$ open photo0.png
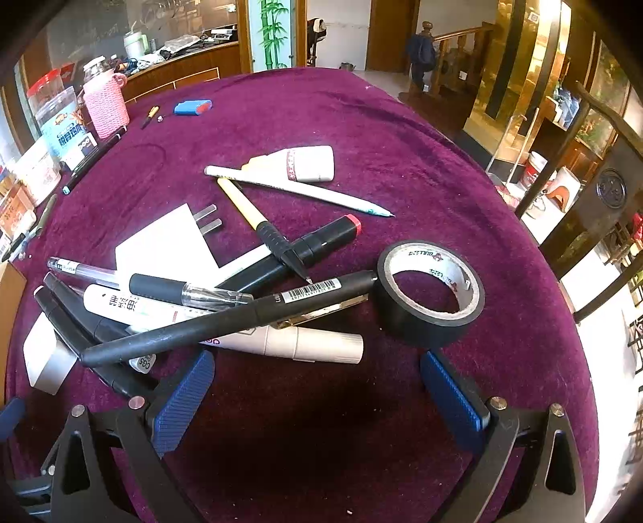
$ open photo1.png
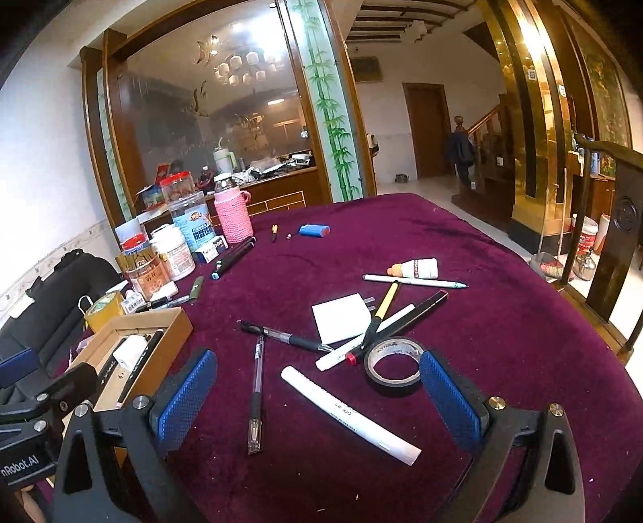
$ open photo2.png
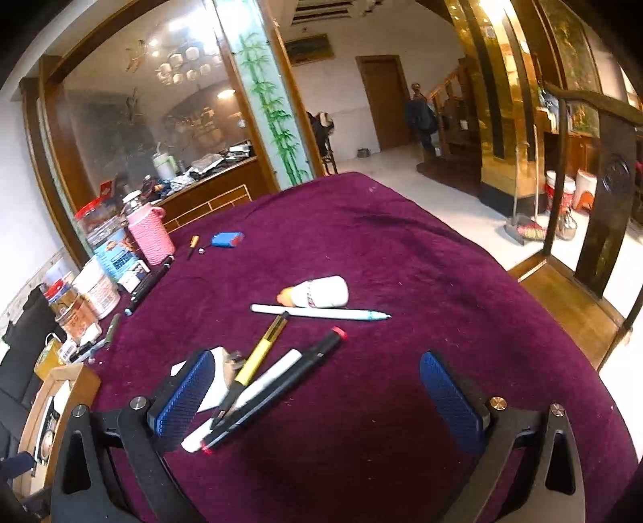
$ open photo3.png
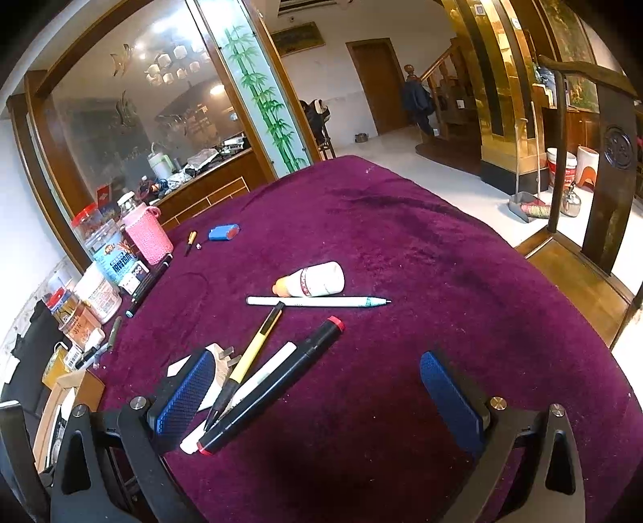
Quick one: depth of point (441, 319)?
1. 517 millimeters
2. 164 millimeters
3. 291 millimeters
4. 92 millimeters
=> 2
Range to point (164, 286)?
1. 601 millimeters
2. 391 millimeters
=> 2
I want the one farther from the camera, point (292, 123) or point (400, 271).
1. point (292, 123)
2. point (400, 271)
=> 1
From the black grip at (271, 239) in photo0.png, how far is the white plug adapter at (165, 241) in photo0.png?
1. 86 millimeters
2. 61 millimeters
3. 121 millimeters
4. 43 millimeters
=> 2
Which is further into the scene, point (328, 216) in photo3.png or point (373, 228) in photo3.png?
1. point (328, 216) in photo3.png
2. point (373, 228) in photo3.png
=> 1
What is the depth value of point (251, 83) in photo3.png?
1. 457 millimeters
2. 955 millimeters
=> 2
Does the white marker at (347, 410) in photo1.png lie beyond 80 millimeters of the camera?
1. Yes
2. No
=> 1
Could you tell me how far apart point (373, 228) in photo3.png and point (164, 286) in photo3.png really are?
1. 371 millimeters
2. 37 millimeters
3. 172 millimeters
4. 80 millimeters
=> 1
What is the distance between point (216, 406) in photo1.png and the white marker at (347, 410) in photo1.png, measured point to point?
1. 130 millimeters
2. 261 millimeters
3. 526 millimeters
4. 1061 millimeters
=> 1
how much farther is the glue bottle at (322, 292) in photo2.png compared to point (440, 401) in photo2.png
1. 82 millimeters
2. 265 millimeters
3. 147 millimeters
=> 3
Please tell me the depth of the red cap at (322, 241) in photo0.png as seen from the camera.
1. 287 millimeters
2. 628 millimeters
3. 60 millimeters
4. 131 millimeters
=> 4
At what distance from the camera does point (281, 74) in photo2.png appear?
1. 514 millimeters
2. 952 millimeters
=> 2
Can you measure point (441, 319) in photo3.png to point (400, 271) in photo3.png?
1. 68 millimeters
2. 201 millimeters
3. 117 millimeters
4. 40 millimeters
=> 1
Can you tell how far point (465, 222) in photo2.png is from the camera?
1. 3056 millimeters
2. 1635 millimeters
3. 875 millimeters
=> 2
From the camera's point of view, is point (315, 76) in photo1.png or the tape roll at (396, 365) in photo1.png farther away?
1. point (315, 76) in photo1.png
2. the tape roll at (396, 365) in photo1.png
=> 1
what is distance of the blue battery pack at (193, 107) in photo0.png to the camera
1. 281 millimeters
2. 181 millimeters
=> 1
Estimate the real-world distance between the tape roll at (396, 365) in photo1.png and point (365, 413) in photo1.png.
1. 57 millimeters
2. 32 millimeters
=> 1
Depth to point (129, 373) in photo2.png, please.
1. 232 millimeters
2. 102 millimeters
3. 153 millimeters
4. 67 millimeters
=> 1
